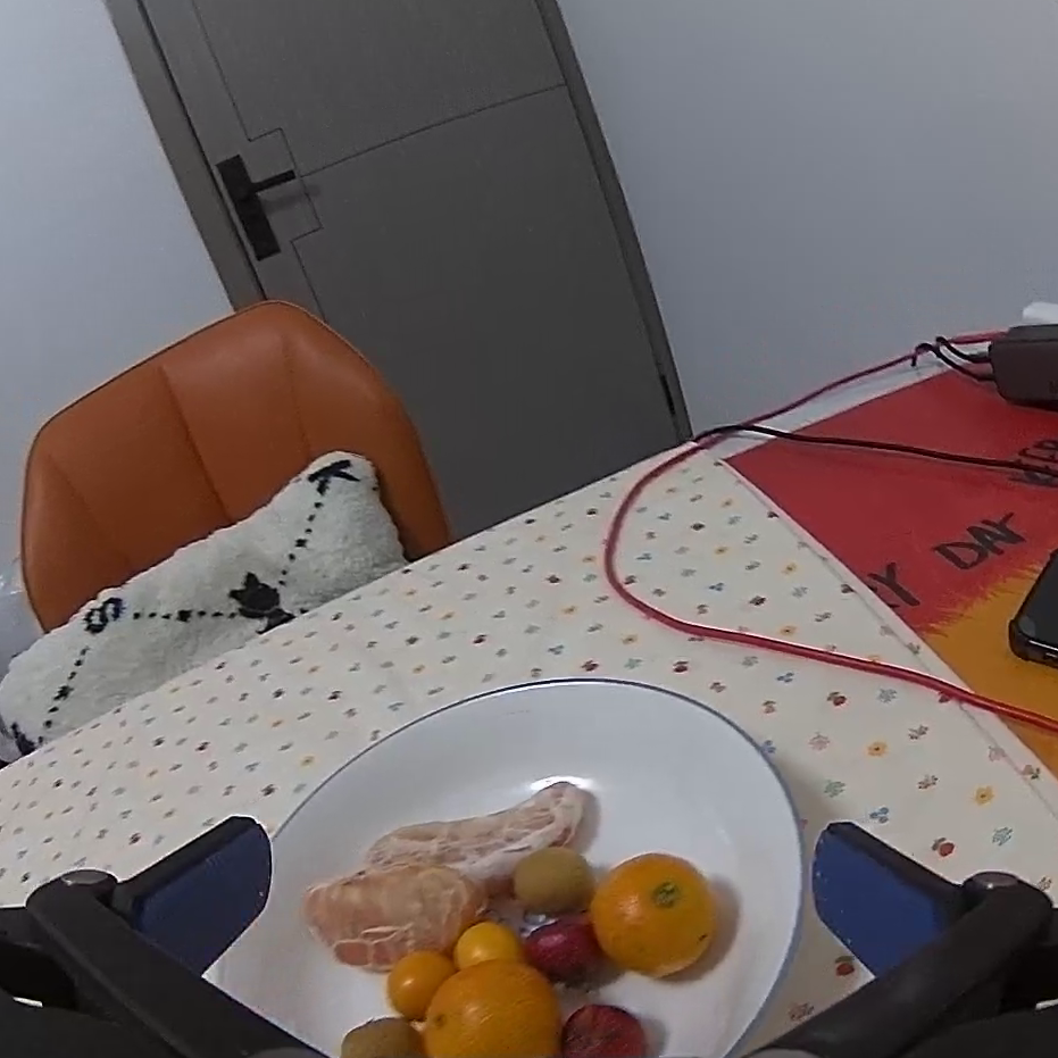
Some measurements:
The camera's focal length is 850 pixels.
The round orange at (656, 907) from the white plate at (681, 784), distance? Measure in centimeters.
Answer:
6.8 centimeters
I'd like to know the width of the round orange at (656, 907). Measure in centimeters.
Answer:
3.9 centimeters
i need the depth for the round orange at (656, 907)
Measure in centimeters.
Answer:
24.5 centimeters
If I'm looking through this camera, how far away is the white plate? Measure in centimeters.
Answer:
30.6 centimeters
